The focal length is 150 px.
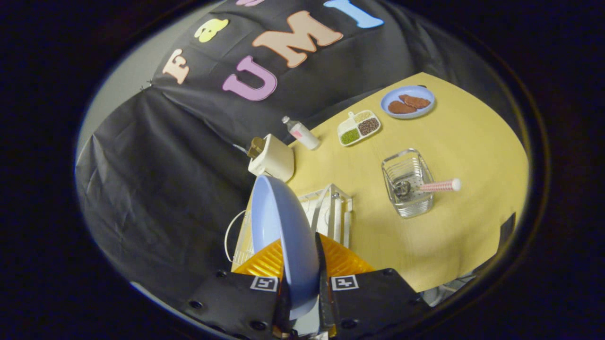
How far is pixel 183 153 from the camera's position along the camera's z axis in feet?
2.398

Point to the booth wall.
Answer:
(156, 179)

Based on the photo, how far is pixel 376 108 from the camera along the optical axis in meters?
0.508

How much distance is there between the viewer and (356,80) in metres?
0.630

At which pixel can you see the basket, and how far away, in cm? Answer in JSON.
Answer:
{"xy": [407, 189], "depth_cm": 25.6}

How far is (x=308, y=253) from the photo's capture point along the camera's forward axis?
87 millimetres

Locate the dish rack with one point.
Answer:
(331, 212)

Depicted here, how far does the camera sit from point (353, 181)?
1.338ft

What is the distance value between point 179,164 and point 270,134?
24.13 inches

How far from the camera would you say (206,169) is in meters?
0.839

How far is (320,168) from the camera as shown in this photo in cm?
54.4

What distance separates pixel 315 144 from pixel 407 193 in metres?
0.448

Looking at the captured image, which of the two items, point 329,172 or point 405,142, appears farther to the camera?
point 329,172

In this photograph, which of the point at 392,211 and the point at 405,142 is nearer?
the point at 392,211

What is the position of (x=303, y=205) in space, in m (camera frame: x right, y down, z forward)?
(-0.009, 0.106, 0.477)

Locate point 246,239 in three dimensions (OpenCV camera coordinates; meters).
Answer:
(-0.259, 0.315, 0.580)

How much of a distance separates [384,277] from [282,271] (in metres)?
0.061

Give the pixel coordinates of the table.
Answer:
(449, 226)

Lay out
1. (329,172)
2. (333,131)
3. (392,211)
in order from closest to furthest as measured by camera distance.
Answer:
(392,211)
(329,172)
(333,131)

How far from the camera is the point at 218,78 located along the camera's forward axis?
611 mm

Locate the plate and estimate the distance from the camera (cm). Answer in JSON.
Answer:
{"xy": [283, 236], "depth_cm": 9.0}

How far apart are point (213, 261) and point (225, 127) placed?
0.997 metres
